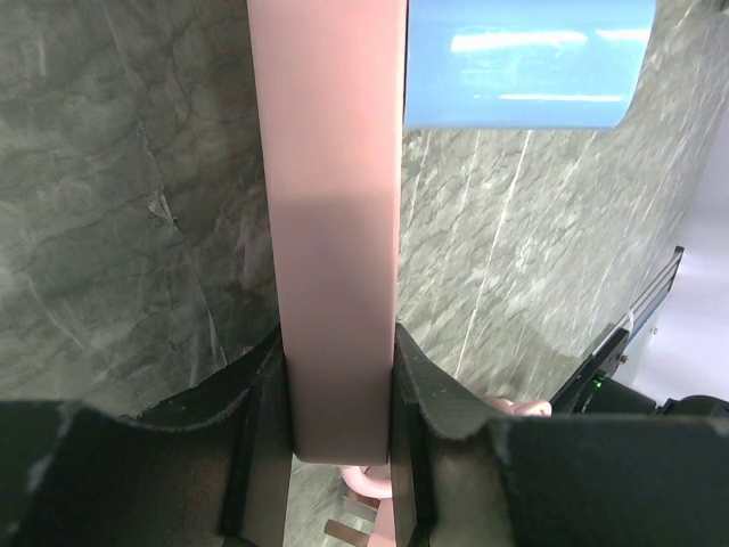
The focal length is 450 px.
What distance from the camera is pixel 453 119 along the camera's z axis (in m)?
0.094

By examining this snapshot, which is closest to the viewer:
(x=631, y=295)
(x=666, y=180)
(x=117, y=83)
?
(x=117, y=83)

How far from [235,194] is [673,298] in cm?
73.3

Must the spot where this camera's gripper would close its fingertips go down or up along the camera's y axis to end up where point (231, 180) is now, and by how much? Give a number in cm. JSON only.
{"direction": "up", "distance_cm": 4.3}

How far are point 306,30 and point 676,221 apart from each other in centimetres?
59.2

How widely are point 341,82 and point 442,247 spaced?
0.127 meters

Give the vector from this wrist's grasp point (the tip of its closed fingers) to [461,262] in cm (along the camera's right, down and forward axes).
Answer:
(5.4, -2.4, 6.6)

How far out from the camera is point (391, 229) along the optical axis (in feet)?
0.304

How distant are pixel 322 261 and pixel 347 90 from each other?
0.114 ft

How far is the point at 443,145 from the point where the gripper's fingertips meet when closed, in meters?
0.081

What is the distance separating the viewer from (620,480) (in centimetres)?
3.1

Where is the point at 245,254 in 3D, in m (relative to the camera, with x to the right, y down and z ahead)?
(-0.034, -0.006, 0.129)

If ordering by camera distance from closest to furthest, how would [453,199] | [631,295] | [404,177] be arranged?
[404,177] < [453,199] < [631,295]

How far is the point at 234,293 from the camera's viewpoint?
0.132m

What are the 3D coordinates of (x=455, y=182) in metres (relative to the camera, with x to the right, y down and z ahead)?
(0.039, -0.039, 0.187)

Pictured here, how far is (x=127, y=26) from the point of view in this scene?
0.293 feet

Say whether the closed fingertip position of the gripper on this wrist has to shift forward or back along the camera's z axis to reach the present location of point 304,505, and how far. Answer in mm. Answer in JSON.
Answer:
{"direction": "forward", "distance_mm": 51}

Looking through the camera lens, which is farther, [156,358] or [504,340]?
[504,340]

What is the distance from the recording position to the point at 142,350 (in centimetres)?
11.8

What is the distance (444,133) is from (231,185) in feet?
0.296

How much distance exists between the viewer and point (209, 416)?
7.2 centimetres

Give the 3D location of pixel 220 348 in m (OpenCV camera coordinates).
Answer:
(-0.043, 0.022, 0.135)

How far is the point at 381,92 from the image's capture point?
0.265ft

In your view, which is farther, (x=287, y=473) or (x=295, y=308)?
(x=287, y=473)

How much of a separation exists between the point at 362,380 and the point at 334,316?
20mm

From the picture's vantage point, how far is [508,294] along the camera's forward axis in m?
0.267
